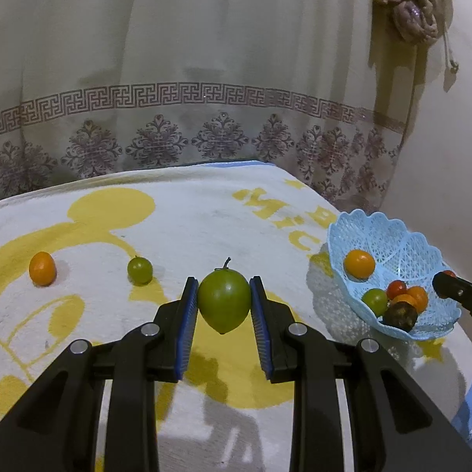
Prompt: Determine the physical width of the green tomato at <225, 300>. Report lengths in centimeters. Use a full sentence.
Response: To grasp the green tomato at <225, 300>, the gripper must open about 2.9 cm.

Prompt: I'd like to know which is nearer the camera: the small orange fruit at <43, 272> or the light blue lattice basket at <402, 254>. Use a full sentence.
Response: Comparing how far the small orange fruit at <43, 272> and the light blue lattice basket at <402, 254> are from the camera, the nearer is the small orange fruit.

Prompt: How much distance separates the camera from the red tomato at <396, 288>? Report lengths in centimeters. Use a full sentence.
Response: The red tomato at <396, 288> has a depth from the camera of 23.4 cm.

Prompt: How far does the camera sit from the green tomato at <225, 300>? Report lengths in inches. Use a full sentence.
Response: The distance from the camera to the green tomato at <225, 300> is 4.3 in.

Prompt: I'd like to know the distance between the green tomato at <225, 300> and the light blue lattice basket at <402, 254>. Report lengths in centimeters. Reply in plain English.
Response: Straight-line distance, the green tomato at <225, 300> to the light blue lattice basket at <402, 254>: 33.2 cm.

